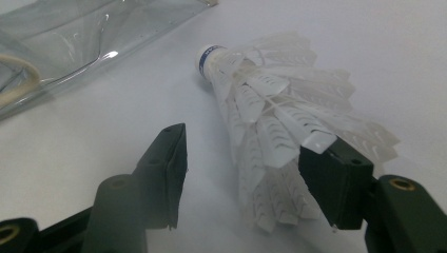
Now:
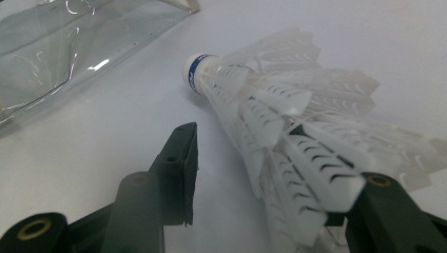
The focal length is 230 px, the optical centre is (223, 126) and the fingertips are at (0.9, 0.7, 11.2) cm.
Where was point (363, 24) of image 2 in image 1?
[367, 25]
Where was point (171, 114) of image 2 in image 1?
[180, 97]
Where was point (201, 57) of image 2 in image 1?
[212, 48]
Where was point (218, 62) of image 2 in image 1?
[225, 53]
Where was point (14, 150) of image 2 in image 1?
[47, 117]
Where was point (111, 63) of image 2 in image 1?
[134, 47]
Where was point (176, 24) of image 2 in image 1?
[195, 16]
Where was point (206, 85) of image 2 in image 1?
[212, 71]
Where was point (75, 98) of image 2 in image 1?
[101, 76]
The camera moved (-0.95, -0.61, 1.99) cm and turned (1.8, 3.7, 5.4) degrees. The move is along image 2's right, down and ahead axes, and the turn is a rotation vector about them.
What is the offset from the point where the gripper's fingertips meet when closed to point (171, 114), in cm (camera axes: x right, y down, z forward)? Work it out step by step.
Same point in image 1: (180, 97)
Lens distortion: small
With the camera's turn undone = (180, 97) rotated by (-1.8, -3.7, -5.4) degrees = (162, 109)
Disparity in x = 162 − 171 = -9 px, too small to triangulate
Depth ≈ 14.9 cm
Right of the camera = (x − centre x) × depth / focal length = (171 − 223) × 14.9 / 230 = -3.4 cm
Down from the camera = (y − centre y) × depth / focal length = (114 − 126) × 14.9 / 230 = -0.8 cm
Offset = (right, down, depth) − fingertips = (-3.4, -0.8, 14.9) − (0.9, 0.7, 11.2) = (-4.3, -1.5, 3.7) cm
Is that point where the fingertips would close? no
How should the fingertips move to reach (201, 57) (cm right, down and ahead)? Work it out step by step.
Same point in image 1: (212, 48)
Lens distortion: small
With the camera's turn undone = (212, 48) rotated by (-1.8, -3.7, -5.4) degrees = (190, 58)
Disparity in x = 190 − 201 = -11 px
Pixels from centre = 190 − 223 = -33 px
Depth = (focal length × move right − pixels from centre × move ahead) / disparity = (230 × (-0.95) − (-33) × 1.99) / (-11) = (-218.5 − (-65.67)) / (-11) = -152.83 / (-11) = 13.9 cm
Right of the camera = (x − centre x) × depth / focal length = (201 − 223) × 13.9 / 230 = -1.3 cm
Down from the camera = (y − centre y) × depth / focal length = (57 − 126) × 13.9 / 230 = -4.2 cm
Offset = (right, down, depth) − fingertips = (-1.3, -4.2, 13.9) − (0.9, 0.7, 11.2) = (-2.2, -4.9, 2.7) cm
Is that point where the fingertips would close? no
